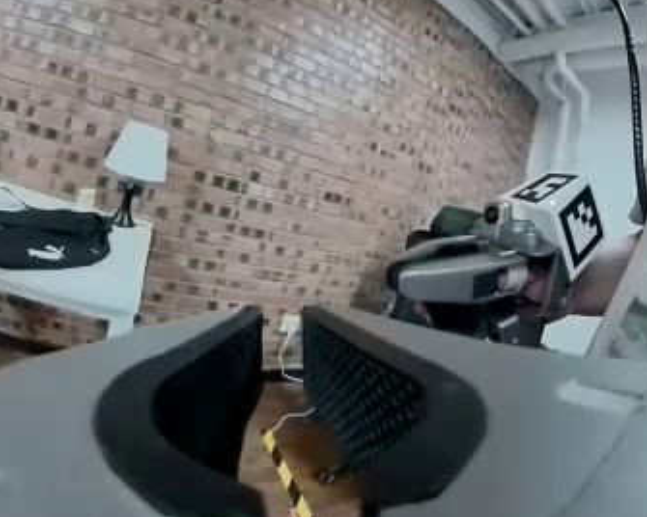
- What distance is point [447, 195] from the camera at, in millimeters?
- 1813 millimeters
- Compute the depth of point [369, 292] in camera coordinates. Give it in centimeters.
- 173.7 centimeters
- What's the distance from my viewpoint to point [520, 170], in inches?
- 88.5 inches
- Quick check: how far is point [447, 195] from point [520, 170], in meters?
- 1.049 meters
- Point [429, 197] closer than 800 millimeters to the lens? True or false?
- False
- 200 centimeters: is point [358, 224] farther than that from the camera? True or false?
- False
